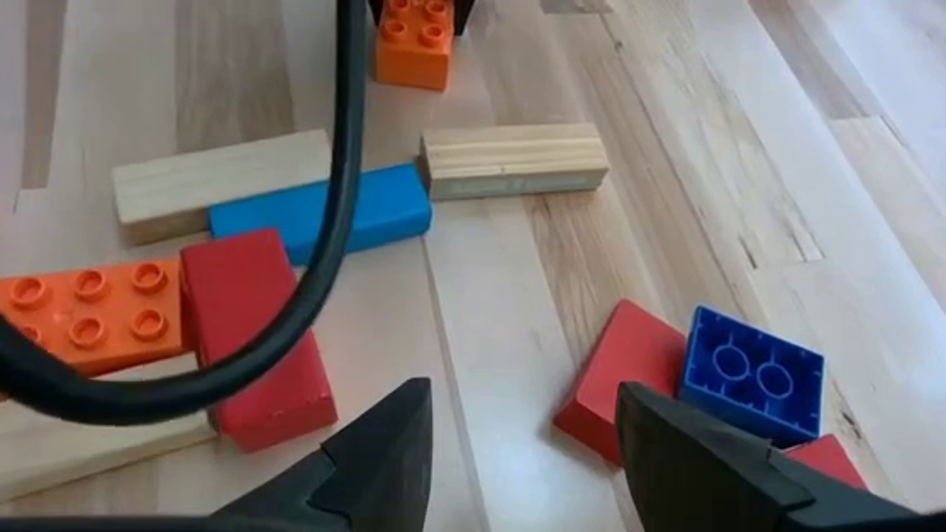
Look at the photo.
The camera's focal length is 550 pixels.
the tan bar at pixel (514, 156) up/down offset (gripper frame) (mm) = up: 35
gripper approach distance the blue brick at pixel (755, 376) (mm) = 69
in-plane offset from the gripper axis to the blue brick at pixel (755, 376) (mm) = right: 83; down: 31
